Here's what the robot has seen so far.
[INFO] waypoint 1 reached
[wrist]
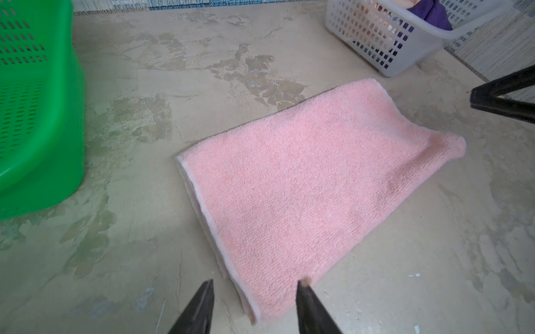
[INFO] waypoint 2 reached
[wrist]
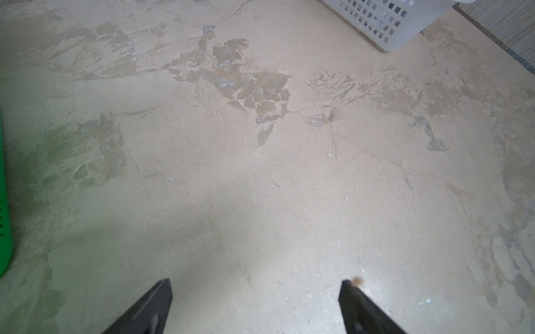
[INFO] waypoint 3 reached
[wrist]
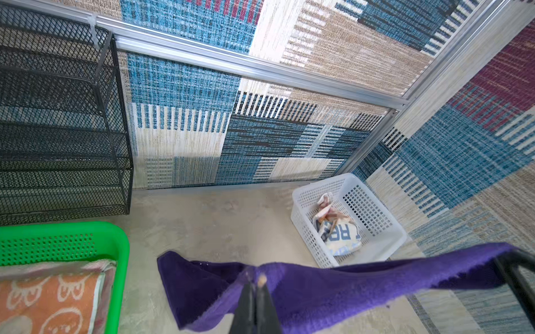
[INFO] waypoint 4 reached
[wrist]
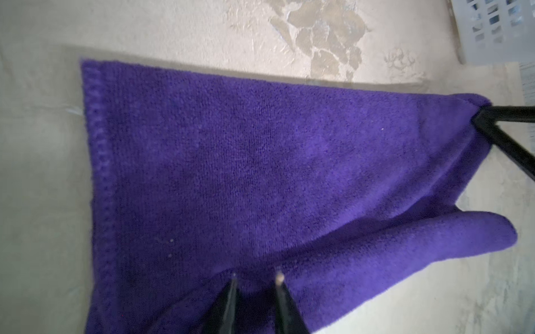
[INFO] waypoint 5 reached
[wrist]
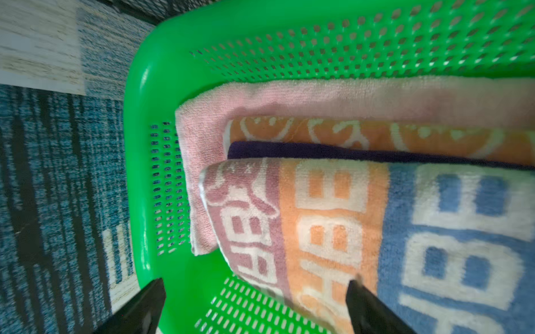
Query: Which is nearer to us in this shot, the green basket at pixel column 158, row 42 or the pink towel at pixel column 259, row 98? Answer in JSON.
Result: {"result": "green basket"}
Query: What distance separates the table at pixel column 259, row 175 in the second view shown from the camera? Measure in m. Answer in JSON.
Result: {"result_m": 0.220}
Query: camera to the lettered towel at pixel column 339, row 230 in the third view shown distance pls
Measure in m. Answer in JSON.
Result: {"result_m": 0.591}
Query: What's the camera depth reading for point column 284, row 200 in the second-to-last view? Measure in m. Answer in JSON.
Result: {"result_m": 0.116}
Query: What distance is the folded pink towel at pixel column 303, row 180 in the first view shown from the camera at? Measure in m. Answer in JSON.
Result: {"result_m": 0.242}
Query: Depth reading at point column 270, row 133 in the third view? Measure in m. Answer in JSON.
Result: {"result_m": 0.575}
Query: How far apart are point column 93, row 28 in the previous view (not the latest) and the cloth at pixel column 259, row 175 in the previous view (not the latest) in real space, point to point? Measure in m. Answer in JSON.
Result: {"result_m": 0.100}
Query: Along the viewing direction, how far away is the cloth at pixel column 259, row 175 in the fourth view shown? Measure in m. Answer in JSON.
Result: {"result_m": 0.110}
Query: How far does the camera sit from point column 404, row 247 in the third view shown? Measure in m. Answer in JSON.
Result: {"result_m": 0.689}
